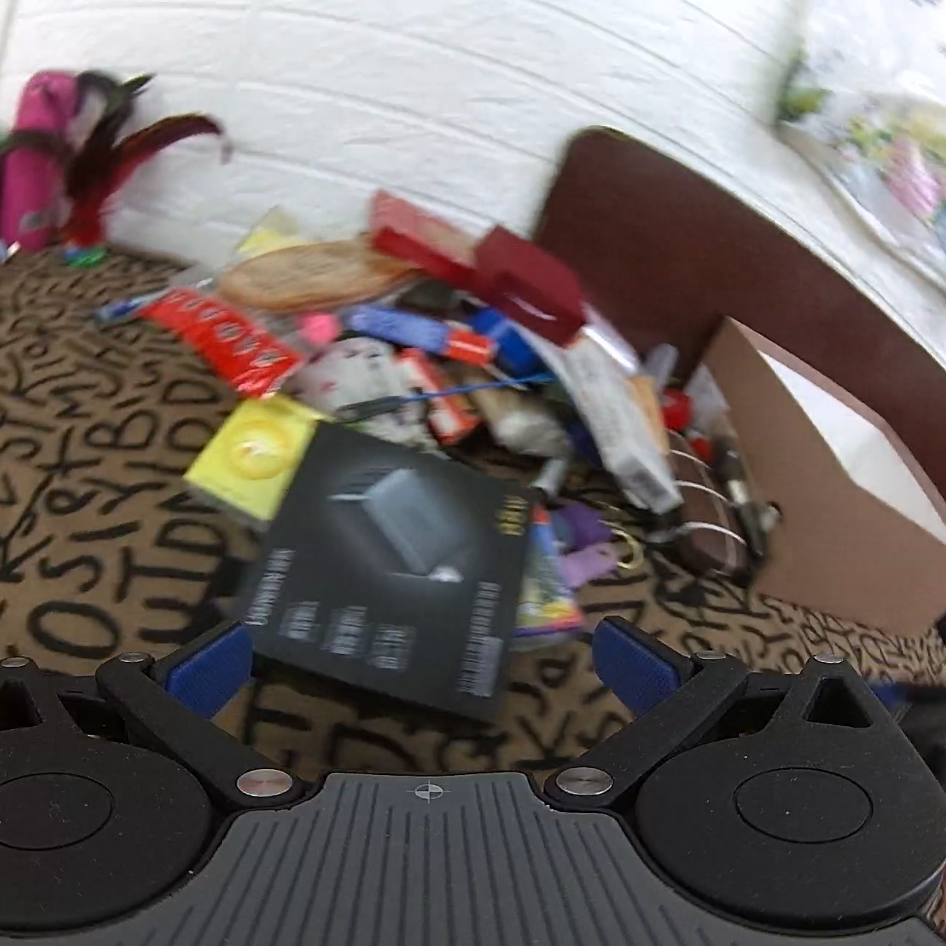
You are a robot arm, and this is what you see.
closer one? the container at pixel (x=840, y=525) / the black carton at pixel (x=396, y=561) The black carton
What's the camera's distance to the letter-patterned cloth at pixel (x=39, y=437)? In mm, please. Approx. 250mm
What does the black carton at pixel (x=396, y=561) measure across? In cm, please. Approx. 9.8cm
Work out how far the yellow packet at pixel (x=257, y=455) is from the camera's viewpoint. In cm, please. Approx. 25.9cm
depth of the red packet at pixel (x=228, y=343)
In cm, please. Approx. 26.3cm
